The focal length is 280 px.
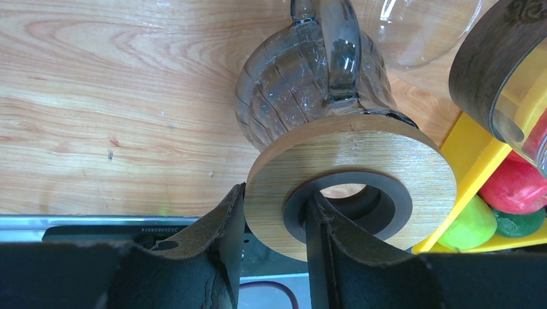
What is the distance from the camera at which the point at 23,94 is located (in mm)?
177

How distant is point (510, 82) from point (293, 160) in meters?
0.094

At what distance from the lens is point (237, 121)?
21.2cm

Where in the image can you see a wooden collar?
(351, 154)

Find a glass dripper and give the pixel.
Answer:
(309,84)

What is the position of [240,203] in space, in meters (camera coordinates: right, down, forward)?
(-0.016, 0.020, 0.118)

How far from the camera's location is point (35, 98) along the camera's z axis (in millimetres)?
180

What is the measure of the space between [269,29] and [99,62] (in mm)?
110

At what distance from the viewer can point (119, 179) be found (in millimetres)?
237

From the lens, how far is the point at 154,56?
178mm

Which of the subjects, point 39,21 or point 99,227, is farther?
point 99,227

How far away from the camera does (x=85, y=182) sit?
9.12 inches

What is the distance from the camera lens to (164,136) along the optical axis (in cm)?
21.8

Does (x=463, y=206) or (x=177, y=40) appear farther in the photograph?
(x=463, y=206)

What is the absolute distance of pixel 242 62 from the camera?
19.2 centimetres

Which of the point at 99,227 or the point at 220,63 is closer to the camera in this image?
the point at 220,63

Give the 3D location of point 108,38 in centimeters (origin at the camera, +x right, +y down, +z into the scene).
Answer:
(-10.2, -7.2, 16.6)

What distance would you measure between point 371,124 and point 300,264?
12.68 inches

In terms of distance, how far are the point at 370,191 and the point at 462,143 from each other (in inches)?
6.79
